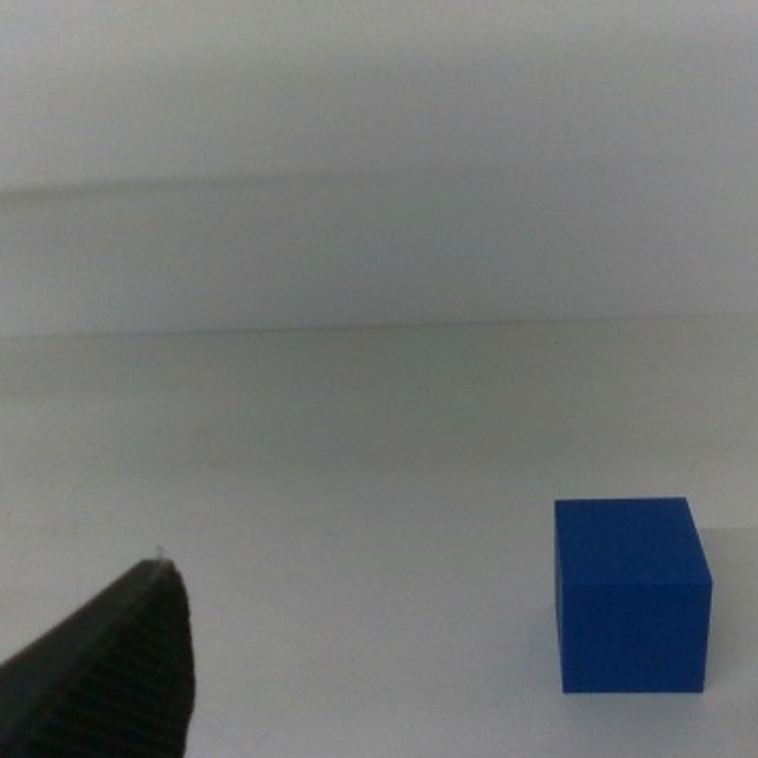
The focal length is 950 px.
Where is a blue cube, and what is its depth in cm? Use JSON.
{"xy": [630, 590], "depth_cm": 32.0}
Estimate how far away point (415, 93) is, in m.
0.592
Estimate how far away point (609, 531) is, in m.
0.343
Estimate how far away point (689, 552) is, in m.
0.330
